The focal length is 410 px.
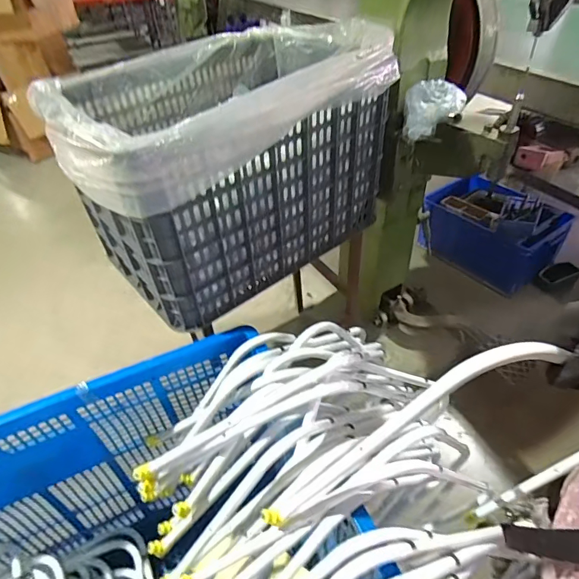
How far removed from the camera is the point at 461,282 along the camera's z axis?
2.002m

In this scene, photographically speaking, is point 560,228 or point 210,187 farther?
point 560,228

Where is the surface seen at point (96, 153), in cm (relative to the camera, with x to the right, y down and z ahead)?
(-27.6, -19.5, 59.1)

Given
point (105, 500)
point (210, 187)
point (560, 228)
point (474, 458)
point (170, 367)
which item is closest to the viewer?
point (210, 187)

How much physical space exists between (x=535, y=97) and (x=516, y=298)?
891 mm

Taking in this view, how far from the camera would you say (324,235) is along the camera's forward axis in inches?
38.95

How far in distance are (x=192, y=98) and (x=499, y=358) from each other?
0.952 metres

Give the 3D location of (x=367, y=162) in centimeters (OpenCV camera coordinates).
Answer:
(18.1, -29.5, 96.4)

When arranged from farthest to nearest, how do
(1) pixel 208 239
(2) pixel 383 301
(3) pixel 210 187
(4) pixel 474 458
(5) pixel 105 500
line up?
(2) pixel 383 301
(4) pixel 474 458
(5) pixel 105 500
(1) pixel 208 239
(3) pixel 210 187

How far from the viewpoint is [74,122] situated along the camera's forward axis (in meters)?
0.619

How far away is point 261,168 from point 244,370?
36.7 centimetres

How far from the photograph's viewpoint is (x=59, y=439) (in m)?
0.815

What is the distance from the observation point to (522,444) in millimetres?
1349

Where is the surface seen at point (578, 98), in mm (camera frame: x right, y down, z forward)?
(876, -579, 1254)

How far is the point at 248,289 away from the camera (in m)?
0.908

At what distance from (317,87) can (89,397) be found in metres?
0.692

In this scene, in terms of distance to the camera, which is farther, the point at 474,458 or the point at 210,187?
the point at 474,458

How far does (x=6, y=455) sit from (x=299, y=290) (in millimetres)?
1203

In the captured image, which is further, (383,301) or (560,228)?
(560,228)

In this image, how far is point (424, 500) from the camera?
0.962m

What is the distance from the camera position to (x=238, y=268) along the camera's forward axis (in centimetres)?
84.4

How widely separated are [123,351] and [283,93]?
1.349 meters

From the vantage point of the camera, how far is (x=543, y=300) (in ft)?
6.121
